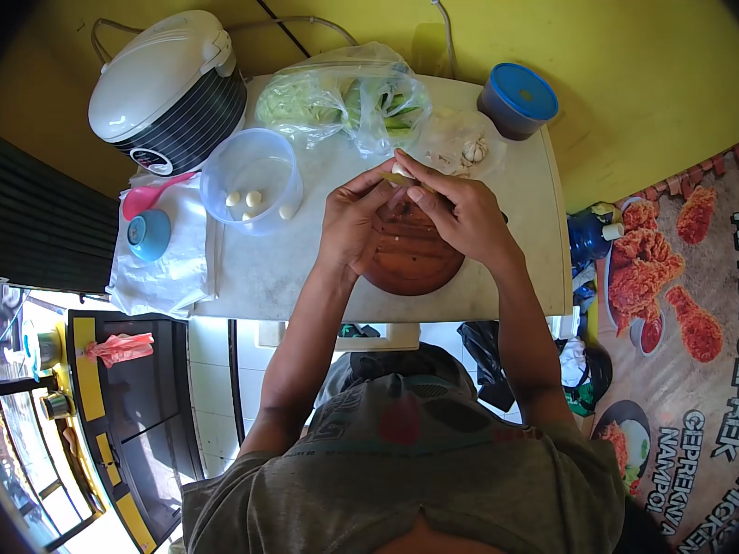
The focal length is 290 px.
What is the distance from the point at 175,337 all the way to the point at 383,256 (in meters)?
1.244

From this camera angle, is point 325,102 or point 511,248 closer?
point 511,248

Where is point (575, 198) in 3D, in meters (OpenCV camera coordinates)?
(1.052, -0.399, 1.131)

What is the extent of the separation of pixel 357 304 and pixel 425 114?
343mm

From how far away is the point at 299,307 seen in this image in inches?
12.71

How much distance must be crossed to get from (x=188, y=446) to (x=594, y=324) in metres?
2.342

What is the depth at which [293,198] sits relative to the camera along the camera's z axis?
1.432 ft

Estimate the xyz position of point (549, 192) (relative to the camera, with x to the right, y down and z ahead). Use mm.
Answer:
(368, -173, 479)

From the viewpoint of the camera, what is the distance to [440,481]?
164 mm

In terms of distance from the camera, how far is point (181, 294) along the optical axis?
40.9 centimetres

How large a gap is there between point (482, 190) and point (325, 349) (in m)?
0.257

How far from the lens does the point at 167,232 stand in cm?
42.8

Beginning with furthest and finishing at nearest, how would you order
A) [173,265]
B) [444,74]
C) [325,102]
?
[444,74] → [173,265] → [325,102]

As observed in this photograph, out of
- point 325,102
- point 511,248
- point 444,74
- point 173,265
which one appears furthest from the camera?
point 444,74

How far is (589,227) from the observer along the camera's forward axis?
114.6 centimetres

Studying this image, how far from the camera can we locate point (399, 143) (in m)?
0.429

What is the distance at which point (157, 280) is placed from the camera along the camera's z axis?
0.418 m

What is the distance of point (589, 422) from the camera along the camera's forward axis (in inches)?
43.06

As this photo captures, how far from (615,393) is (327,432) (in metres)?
1.630

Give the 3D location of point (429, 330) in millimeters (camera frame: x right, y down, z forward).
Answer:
(301, 270, 1390)

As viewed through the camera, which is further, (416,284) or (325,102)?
(416,284)

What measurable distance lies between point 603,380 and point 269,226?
167.8 centimetres

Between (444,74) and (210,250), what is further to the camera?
(444,74)
